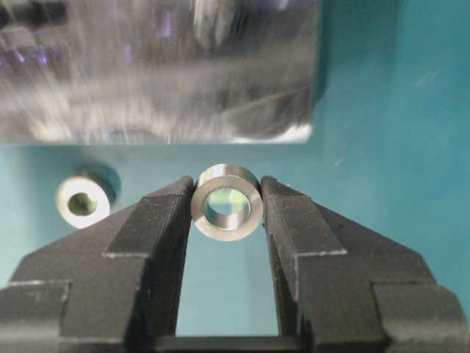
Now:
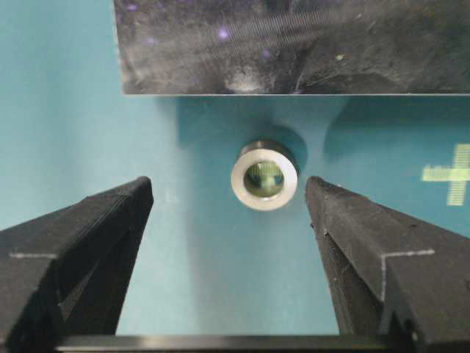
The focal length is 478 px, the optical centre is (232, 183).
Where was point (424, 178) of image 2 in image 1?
[211, 200]
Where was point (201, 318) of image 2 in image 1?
hidden
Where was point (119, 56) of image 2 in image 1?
out of view
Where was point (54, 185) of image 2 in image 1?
out of view
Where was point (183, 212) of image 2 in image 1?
[29, 232]
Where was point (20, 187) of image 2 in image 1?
out of view
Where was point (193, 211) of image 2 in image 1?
[37, 230]
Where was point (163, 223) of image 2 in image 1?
[13, 241]
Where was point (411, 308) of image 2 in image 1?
on the gripper
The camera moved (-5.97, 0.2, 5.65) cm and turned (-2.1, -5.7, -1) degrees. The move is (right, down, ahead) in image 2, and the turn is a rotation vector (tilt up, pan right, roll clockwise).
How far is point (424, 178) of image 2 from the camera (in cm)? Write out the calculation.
Same point in image 1: (211, 200)
Lens distortion: small
Corrected for the turn = (211, 200) rotated by (2.1, 5.7, 1) degrees = (258, 183)
Parallax in x = 258 − 424 = -166 px
Pixels from centre = 258 − 232 = 26 px
Depth = (focal length × move right − pixels from centre × move ahead) / parallax = (478 × (-5.97) − 26 × 5.65) / (-166) = (-2853.66 − 146.9) / (-166) = -3000.56 / (-166) = 18.1 cm
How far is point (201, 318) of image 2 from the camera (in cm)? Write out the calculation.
Same point in image 1: hidden, so can't triangulate
Depth ≈ 21.9 cm
